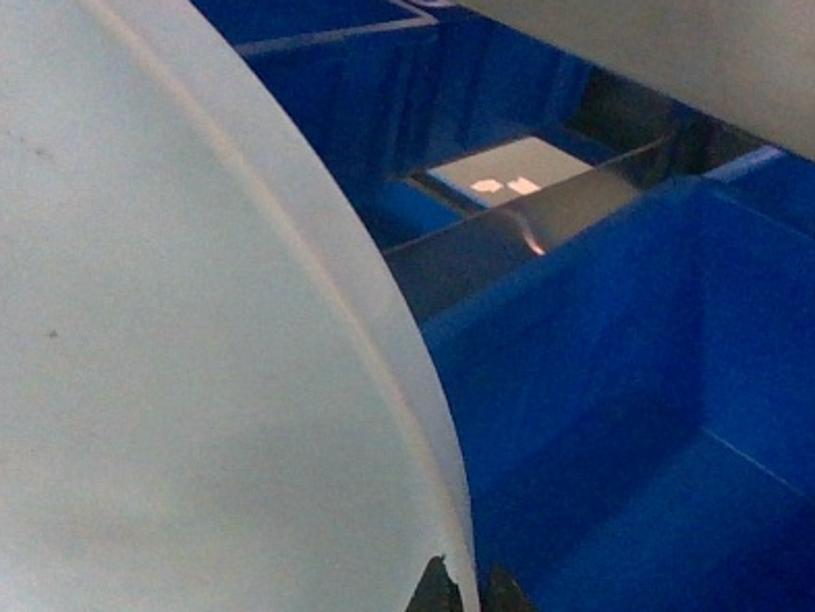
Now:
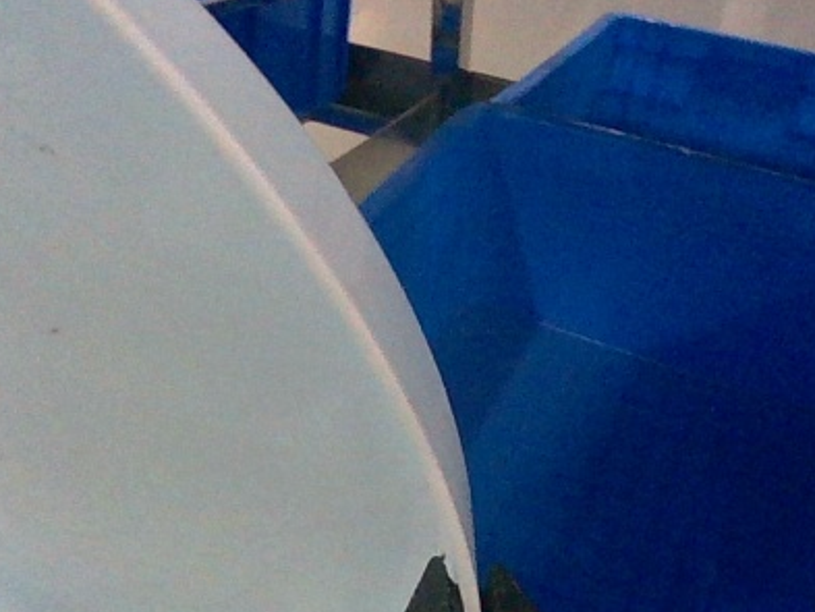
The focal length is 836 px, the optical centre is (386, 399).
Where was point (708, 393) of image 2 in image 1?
out of view
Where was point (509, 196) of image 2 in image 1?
[702, 283]
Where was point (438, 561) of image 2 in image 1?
on the gripper
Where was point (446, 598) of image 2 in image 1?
on the gripper
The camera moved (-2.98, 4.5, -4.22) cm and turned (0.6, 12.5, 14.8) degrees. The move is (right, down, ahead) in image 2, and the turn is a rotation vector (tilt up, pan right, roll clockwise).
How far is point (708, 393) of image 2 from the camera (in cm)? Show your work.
Match in image 1: out of view, so can't triangulate
Depth by eye ~ 60.3 cm
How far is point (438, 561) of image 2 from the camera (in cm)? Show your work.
Match in image 1: it moves with the camera, so can't triangulate
Depth by eye ~ 9.2 cm
